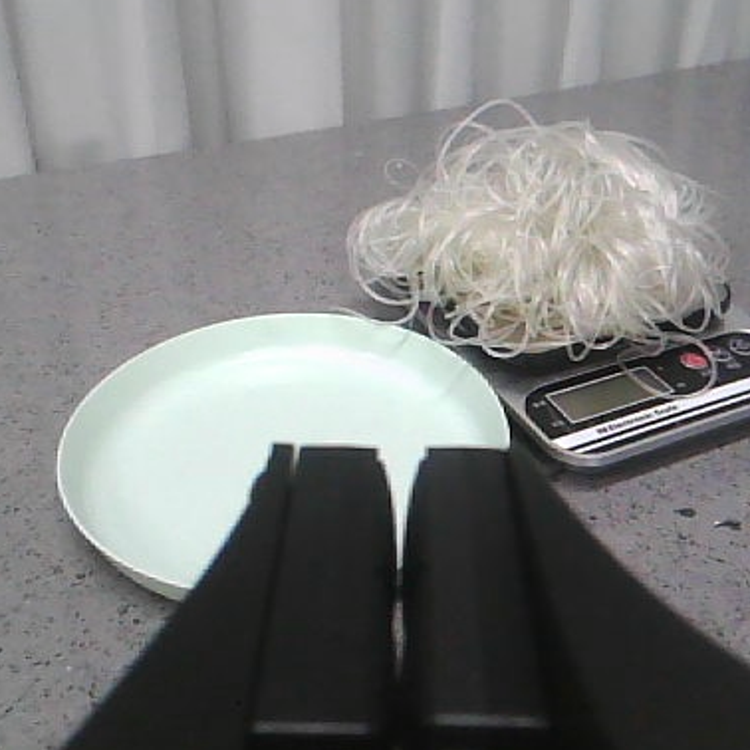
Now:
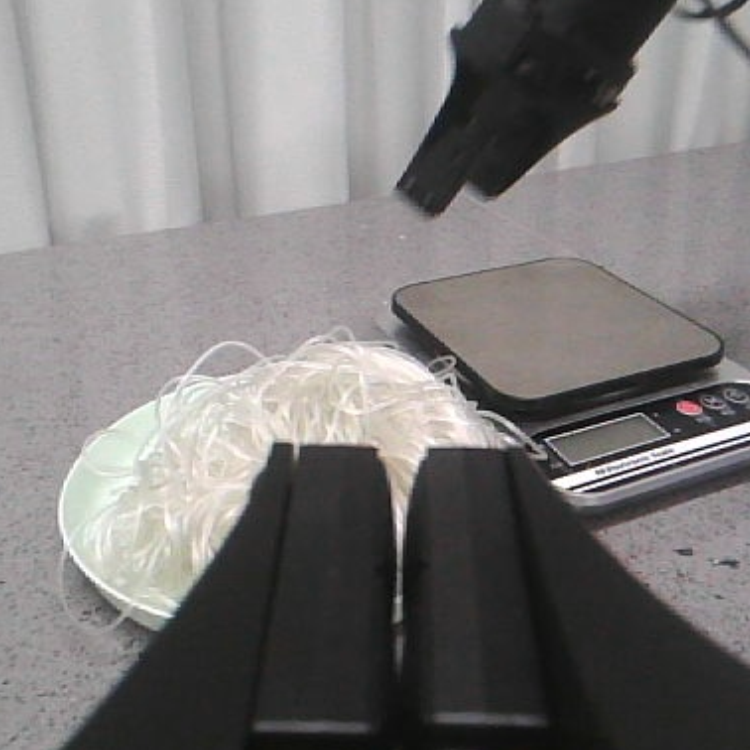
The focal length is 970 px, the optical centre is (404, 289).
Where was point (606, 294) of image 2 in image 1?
hidden
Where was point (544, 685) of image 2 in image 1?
on the gripper
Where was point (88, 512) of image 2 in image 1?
[84, 470]
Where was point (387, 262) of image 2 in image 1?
[384, 194]
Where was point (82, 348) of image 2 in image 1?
[70, 287]
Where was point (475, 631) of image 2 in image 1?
on the gripper
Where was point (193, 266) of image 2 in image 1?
[183, 196]
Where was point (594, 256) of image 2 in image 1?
hidden
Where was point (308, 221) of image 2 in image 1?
[302, 146]
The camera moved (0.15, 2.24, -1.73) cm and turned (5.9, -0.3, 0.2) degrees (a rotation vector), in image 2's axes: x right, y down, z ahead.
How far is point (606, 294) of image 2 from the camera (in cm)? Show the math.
In image 1: hidden, so can't triangulate
Estimated depth ≈ 55.2 cm
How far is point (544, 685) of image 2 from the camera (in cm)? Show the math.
In image 1: it moves with the camera, so can't triangulate
Estimated depth ≈ 8.0 cm
